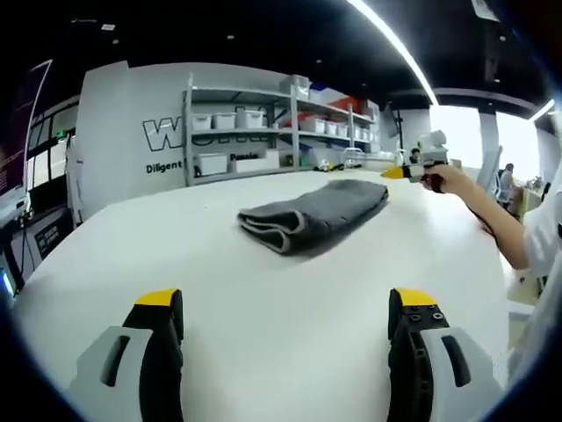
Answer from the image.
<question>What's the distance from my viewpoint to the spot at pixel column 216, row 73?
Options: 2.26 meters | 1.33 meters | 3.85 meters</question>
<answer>2.26 meters</answer>
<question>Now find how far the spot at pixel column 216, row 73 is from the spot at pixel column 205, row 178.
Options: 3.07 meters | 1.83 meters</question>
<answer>1.83 meters</answer>
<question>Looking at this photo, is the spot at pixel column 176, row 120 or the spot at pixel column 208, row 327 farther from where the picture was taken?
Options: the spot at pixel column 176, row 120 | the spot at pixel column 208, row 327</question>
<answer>the spot at pixel column 176, row 120</answer>
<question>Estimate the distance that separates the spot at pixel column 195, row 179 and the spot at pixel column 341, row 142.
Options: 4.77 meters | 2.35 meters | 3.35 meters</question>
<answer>3.35 meters</answer>
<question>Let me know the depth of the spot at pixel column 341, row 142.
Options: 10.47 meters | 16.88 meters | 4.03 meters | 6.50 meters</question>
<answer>4.03 meters</answer>
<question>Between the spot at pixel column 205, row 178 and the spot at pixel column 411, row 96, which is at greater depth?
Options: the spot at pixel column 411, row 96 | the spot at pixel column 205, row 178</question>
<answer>the spot at pixel column 411, row 96</answer>
